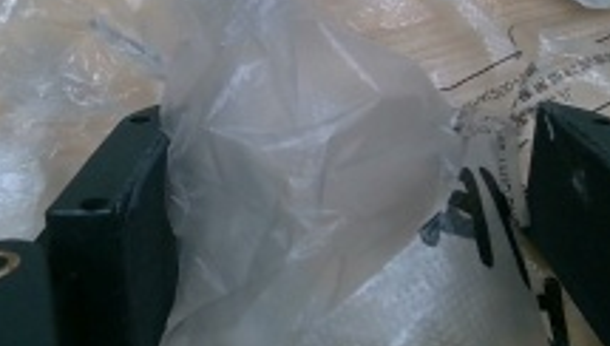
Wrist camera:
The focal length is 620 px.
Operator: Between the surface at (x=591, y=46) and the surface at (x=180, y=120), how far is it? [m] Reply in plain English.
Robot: Straight-line distance, the surface at (x=180, y=120) to the surface at (x=591, y=46): 0.074 metres.
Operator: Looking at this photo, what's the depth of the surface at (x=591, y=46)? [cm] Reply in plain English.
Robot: Looking through the camera, the surface at (x=591, y=46) is about 10.9 centimetres away.
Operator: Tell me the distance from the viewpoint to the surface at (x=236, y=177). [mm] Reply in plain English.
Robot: The surface at (x=236, y=177) appears at a camera distance of 96 millimetres.
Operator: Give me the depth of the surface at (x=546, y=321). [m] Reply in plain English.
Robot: The surface at (x=546, y=321) lies at roughly 0.091 metres from the camera.
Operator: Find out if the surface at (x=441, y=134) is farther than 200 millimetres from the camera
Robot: No
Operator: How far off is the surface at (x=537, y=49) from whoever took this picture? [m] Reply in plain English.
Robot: The camera sees the surface at (x=537, y=49) at a depth of 0.109 metres.
